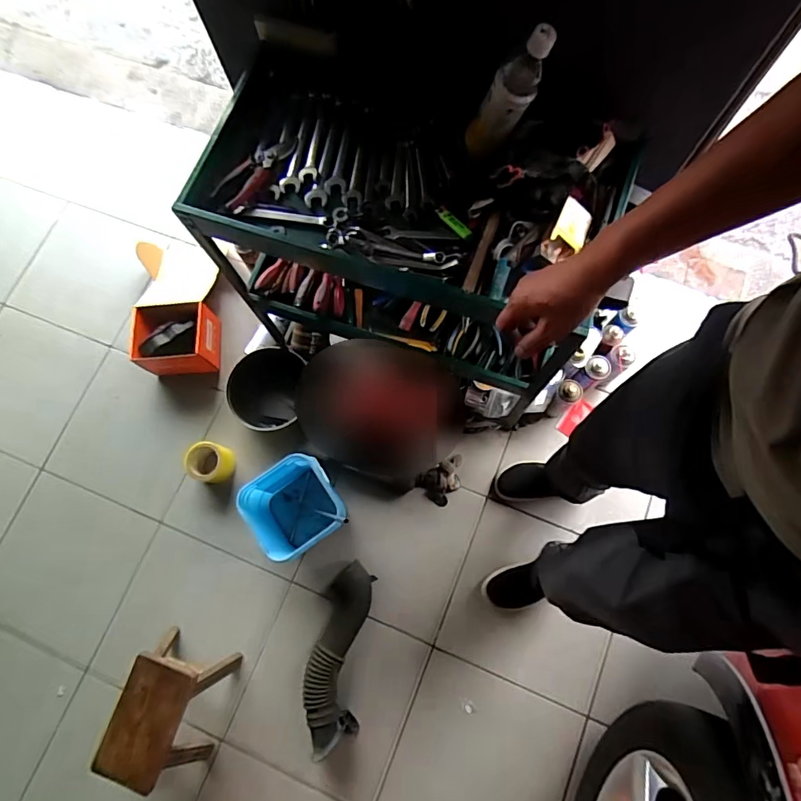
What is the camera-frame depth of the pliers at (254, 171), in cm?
80.2
